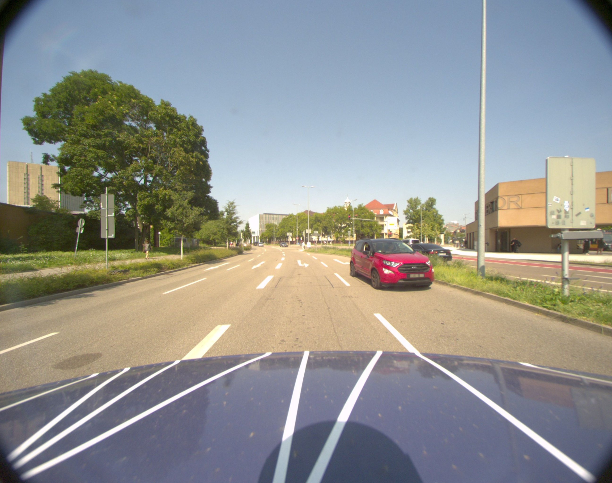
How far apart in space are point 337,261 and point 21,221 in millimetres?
31049

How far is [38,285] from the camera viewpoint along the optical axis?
663 centimetres

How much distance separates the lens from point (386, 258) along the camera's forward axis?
700 centimetres

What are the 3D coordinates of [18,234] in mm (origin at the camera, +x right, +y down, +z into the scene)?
(-27985, -912, 20813)

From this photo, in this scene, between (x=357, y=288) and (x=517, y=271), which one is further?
(x=517, y=271)

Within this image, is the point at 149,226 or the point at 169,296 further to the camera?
the point at 149,226

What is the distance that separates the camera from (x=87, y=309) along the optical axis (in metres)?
5.85

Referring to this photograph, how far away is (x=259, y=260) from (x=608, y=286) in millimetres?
19115

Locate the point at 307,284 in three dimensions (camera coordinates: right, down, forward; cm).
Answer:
(-1, 159, 850)

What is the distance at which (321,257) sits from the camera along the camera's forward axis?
21.4m

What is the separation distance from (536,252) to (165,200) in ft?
131

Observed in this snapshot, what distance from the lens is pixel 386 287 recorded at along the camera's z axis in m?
6.59

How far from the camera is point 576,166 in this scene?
15.7ft

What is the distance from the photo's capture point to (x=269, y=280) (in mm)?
9640

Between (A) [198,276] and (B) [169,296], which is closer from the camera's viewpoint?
(B) [169,296]

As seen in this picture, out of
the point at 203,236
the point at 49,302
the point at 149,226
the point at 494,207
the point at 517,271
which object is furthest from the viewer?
the point at 203,236

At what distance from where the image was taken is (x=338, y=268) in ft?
43.2

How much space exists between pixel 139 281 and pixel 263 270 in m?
5.98

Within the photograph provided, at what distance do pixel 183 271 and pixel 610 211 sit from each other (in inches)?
1395

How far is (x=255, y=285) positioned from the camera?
338 inches

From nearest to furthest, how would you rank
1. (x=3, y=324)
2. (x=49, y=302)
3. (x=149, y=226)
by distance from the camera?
(x=3, y=324)
(x=49, y=302)
(x=149, y=226)

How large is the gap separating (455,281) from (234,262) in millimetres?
16722

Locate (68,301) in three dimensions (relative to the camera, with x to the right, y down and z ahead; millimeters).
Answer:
(-7440, 1813, 6708)
